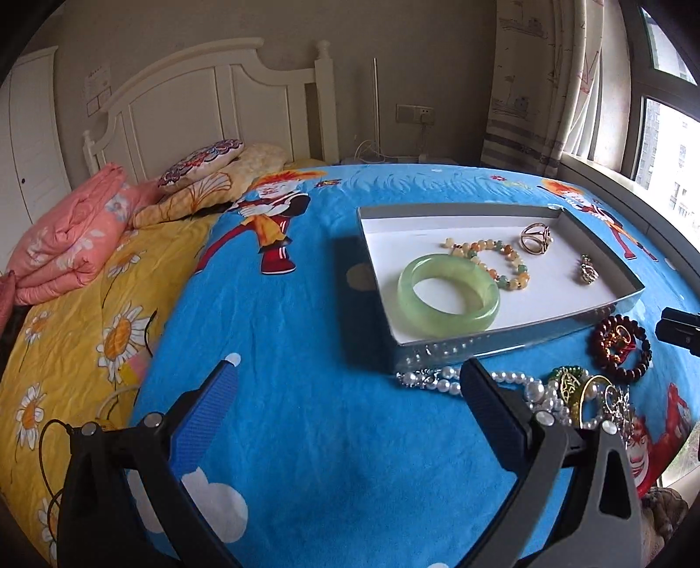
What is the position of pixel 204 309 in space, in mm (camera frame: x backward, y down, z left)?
(-207, 19, 123)

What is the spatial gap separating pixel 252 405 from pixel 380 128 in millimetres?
1180

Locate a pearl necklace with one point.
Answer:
(502, 379)

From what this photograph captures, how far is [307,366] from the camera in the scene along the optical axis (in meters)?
0.165

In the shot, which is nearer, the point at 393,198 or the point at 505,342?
the point at 505,342

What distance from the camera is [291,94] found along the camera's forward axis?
89.6 cm

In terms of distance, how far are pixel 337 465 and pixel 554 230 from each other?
1.206 ft

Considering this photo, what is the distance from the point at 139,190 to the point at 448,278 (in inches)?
48.96

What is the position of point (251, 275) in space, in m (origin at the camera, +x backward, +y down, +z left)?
(-0.238, -0.011, 0.090)

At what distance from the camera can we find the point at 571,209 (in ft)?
1.148

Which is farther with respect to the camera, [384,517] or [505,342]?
[505,342]

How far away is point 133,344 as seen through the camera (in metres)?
0.362

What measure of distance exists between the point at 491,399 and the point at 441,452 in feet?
0.207

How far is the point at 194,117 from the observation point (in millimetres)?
913

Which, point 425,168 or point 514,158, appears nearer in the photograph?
point 425,168

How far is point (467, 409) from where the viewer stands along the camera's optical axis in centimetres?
13.5

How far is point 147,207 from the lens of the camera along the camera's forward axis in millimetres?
762

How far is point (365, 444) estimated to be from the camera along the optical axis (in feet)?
0.412
